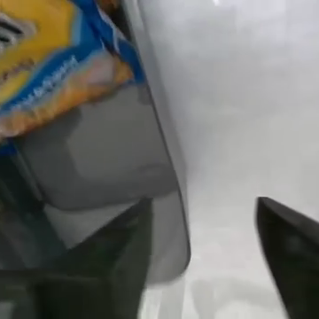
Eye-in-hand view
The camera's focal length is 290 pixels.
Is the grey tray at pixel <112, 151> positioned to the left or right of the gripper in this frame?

left

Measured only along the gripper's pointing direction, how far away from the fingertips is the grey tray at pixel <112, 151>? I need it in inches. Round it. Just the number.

4

